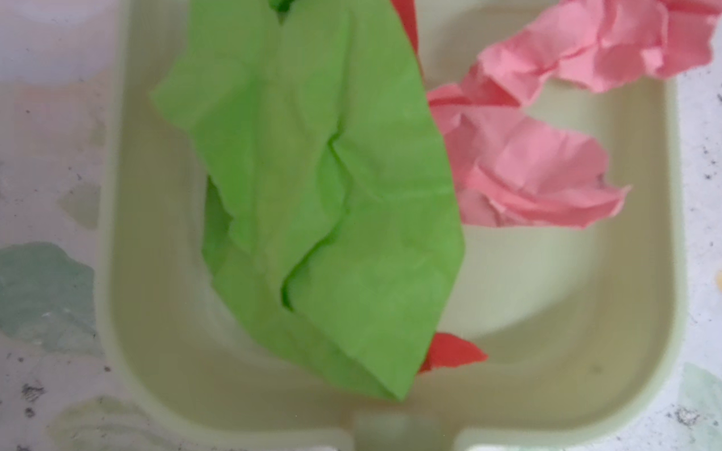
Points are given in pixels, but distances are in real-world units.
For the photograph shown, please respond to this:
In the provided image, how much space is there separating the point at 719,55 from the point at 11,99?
0.866ft

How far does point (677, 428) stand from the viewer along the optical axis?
0.427ft

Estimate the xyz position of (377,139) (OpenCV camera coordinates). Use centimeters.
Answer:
(0.4, -1.5, 7.4)

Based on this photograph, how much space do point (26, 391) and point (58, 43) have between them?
4.28 inches

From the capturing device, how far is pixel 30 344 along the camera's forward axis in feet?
0.441

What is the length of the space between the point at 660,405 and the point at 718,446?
28mm

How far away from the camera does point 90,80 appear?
144 mm

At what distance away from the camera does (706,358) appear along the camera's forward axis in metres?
0.133

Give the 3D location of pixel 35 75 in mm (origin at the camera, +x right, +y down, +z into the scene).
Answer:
(-108, -46, 145)

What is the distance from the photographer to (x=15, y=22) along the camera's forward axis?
147 millimetres

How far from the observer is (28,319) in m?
0.135

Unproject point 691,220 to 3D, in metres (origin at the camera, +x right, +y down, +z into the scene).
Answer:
(0.131, -0.002, 0.138)

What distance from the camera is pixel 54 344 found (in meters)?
0.134

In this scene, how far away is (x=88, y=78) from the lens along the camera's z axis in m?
0.144

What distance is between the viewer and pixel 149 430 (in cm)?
13.1

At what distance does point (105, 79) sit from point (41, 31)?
26 millimetres

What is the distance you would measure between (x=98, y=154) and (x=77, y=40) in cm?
3.8
